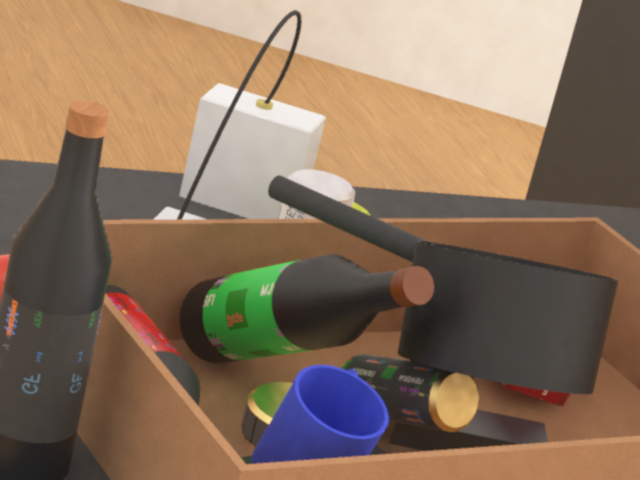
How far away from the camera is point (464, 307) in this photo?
1650 mm

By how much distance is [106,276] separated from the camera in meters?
1.555

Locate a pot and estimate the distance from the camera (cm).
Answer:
(485, 305), 164.3 cm

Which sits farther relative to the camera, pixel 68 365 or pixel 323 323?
pixel 323 323

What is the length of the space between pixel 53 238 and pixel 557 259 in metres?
0.683

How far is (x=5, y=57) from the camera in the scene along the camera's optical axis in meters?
4.402

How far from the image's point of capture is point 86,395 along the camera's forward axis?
1674mm

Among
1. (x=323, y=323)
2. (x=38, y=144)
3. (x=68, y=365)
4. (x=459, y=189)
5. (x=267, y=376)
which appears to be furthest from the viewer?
(x=459, y=189)

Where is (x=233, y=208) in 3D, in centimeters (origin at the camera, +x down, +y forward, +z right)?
(-3.3, 217.1, -9.0)

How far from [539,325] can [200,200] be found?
2.047ft

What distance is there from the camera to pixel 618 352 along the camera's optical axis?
2027 mm

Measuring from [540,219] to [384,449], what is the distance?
356 mm

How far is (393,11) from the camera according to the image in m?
4.778

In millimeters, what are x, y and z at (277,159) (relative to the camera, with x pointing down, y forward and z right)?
(-83, 2140, -44)

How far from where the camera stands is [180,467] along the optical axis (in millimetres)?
1531

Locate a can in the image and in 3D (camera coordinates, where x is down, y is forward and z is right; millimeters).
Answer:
(419, 391), at (124, 1700, 81)

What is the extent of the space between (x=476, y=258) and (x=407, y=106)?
10.072ft

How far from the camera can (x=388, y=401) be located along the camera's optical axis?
1.733 metres

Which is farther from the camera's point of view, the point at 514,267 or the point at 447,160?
the point at 447,160
